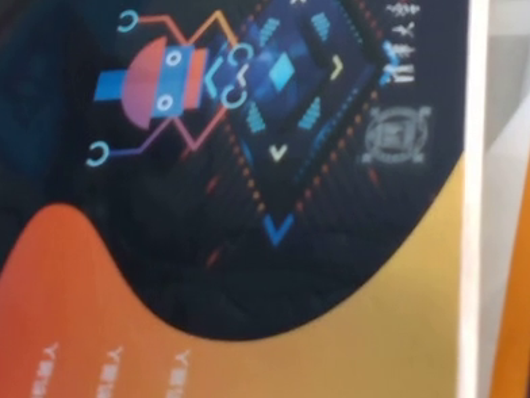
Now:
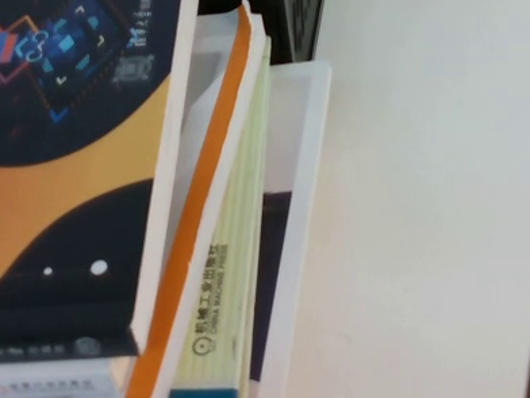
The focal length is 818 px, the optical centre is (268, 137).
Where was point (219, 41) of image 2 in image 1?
[529, 11]
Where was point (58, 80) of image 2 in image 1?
[274, 152]
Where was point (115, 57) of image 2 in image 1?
[363, 106]
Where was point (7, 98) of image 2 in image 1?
[199, 185]
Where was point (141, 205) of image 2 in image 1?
out of view
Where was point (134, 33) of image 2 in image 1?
[391, 52]
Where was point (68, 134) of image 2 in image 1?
[298, 278]
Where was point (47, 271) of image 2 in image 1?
out of view
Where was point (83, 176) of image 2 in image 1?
[329, 380]
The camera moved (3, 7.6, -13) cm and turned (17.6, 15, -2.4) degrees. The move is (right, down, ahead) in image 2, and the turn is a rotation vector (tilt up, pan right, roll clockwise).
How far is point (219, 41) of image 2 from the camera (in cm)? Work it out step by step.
Match in image 1: (529, 11)
Lens distortion: small
Without the rotation = (529, 11) rotated by (-17.6, -15, 2.4) degrees = (305, 272)
Disparity in y = 272 − 41 = 231 px
Pixels from centre = 272 − 137 = 135 px
Depth = (focal length × move down − pixels from centre × move ahead) / disparity = (818 × 7.6 − 135 × (-13)) / 231 = (6216.8 − (-1755)) / 231 = 7971.8 / 231 = 34.5 cm
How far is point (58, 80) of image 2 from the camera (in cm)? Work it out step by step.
Match in image 1: (274, 152)
Lens distortion: small
Without the rotation = (274, 152) rotated by (-17.6, -15, 2.4) degrees = (41, 415)
Disparity in y = 415 − 80 = 335 px
Pixels from centre = 415 − 137 = 278 px
Depth = (focal length × move down − pixels from centre × move ahead) / disparity = (818 × 7.6 − 278 × (-13)) / 335 = (6216.8 − (-3614)) / 335 = 9830.8 / 335 = 29.3 cm
